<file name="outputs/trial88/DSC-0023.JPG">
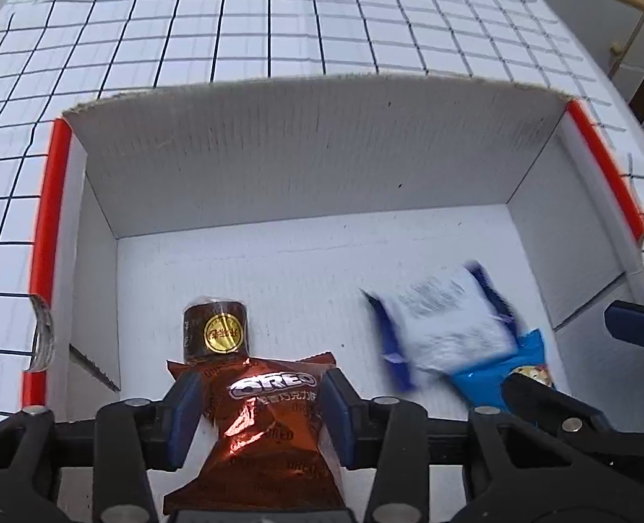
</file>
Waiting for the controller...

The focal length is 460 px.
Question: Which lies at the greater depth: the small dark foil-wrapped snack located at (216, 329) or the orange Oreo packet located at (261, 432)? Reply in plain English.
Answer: The small dark foil-wrapped snack is the farther one.

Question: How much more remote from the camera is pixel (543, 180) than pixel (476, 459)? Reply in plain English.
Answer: About 19 centimetres further away.

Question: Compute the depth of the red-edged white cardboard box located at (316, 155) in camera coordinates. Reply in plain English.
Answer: 25 centimetres.

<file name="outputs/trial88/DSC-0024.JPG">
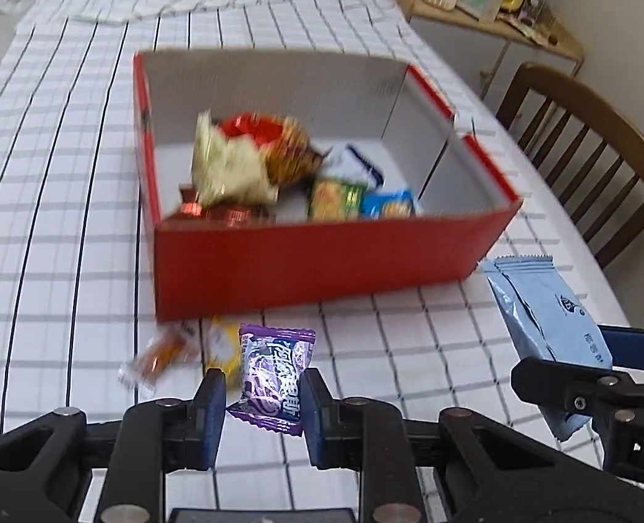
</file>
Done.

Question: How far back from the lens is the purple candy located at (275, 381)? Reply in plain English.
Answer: Somewhere near 15 centimetres.

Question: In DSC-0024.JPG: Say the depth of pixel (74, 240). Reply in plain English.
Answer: Somewhere near 34 centimetres.

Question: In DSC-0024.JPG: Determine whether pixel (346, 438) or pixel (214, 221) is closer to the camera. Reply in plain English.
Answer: The nearer one is pixel (346, 438).

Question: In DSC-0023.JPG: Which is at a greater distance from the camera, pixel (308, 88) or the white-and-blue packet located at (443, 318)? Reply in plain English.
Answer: The white-and-blue packet located at (443, 318), by depth.

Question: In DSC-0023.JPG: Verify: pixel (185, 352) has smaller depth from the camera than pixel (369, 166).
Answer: yes

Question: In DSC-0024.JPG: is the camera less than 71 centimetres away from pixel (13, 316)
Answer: yes

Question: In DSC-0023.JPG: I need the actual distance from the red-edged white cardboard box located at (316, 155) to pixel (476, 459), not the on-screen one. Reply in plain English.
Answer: It comes to 19 centimetres.

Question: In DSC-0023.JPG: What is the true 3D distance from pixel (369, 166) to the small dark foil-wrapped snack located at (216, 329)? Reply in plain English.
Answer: About 13 centimetres apart.

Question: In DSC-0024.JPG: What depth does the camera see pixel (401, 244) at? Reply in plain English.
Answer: 32 centimetres.

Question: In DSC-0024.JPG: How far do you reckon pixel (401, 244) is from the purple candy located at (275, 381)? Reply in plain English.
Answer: approx 20 centimetres

